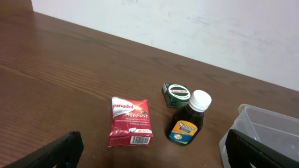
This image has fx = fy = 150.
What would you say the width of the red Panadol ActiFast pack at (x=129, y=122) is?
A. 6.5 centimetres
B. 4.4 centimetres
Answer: A. 6.5 centimetres
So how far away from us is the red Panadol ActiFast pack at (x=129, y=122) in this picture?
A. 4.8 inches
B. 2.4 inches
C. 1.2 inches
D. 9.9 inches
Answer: D. 9.9 inches
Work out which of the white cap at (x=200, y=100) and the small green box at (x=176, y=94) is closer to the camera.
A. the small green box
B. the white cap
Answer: B. the white cap
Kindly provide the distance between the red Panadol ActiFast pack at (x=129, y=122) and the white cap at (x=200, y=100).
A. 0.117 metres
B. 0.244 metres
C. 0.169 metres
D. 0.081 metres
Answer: A. 0.117 metres
